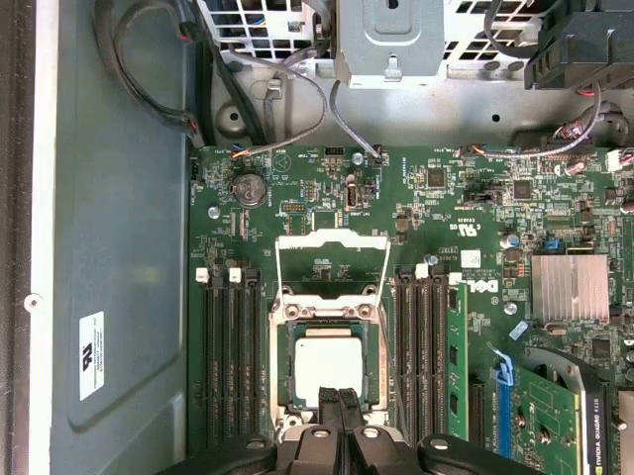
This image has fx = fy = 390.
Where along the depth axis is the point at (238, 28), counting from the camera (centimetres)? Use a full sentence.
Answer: The distance from the camera to the point at (238, 28) is 23 centimetres.
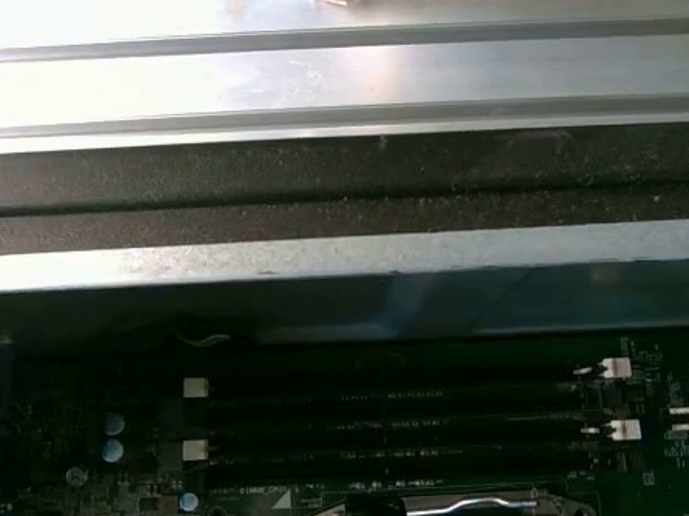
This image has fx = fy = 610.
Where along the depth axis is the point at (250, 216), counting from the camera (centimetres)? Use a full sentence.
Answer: The distance from the camera to the point at (250, 216) is 8 centimetres.
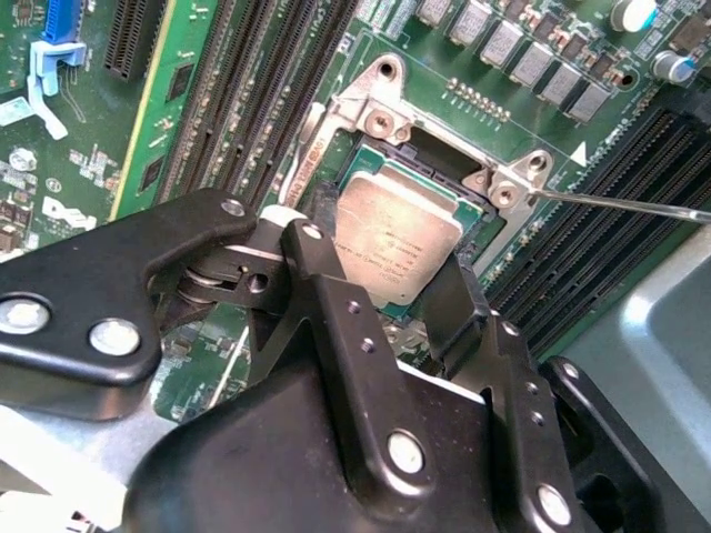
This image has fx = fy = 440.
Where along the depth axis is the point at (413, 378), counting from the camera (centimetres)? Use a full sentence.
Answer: The distance from the camera to the point at (413, 378) is 9 centimetres.
